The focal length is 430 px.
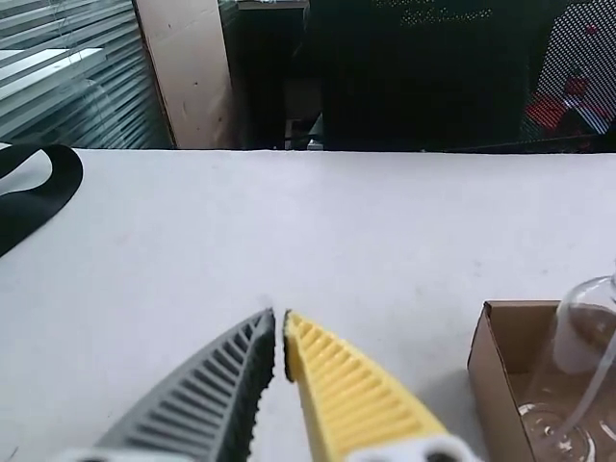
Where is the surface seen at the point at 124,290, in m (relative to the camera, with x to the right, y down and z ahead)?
(-0.136, 0.044, 0.323)

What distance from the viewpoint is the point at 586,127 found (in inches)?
26.07

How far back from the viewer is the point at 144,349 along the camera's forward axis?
11.01 inches

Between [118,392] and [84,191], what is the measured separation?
25.4 cm

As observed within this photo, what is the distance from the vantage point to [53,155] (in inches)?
17.87

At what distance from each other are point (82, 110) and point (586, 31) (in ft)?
2.895

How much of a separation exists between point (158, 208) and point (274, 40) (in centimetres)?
120.9

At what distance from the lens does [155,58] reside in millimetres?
922

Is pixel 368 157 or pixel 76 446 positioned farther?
pixel 368 157

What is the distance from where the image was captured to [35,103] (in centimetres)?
73.9

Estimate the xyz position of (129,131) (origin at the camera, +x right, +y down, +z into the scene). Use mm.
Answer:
(-402, -224, 977)

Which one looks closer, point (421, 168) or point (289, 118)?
point (421, 168)

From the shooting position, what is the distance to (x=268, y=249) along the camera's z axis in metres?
0.350

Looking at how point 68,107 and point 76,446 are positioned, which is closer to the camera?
point 76,446

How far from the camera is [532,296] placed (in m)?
0.294

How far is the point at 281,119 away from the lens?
5.322 ft

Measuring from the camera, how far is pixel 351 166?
1.466 ft

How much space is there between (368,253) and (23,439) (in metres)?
0.247

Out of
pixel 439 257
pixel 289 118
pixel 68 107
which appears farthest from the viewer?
pixel 289 118

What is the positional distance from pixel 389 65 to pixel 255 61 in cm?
101.7

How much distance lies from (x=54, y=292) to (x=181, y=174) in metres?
0.176

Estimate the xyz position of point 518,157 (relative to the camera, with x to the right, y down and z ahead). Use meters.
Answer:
(0.212, -0.075, 0.441)

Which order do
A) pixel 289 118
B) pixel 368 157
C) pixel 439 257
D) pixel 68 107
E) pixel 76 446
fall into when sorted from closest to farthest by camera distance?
1. pixel 76 446
2. pixel 439 257
3. pixel 368 157
4. pixel 68 107
5. pixel 289 118
